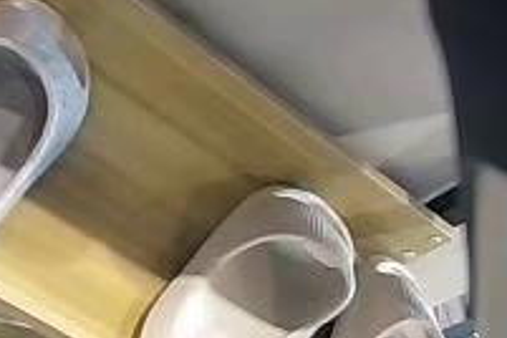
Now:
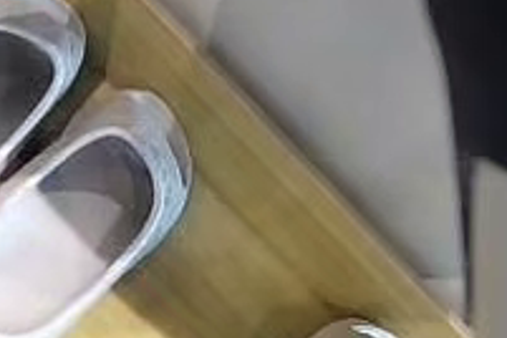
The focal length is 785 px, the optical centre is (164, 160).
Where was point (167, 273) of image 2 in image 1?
[78, 172]
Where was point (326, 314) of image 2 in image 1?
[247, 185]
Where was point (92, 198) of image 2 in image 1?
out of view
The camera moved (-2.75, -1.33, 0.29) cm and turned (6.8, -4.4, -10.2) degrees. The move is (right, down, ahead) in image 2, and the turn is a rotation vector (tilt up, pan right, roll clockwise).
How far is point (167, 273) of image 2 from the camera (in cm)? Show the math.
In image 1: (78, 172)
Lens distortion: small
Corrected for the turn = (78, 172) rotated by (-6.8, 4.4, 10.2) degrees = (129, 255)
Parallax in x = 129 − 167 = -38 px
Pixels from centre = 129 − 164 = -35 px
Depth = (focal length × move right − pixels from centre × move ahead) ÷ parallax = (785 × (-2.75) − (-35) × 0.29) ÷ (-38) = (-2158.75 − (-10.15)) ÷ (-38) = -2148.6 ÷ (-38) = 56.5 cm
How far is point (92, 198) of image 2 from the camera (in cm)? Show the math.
In image 1: out of view, so can't triangulate
Depth by eye ≈ 50.5 cm
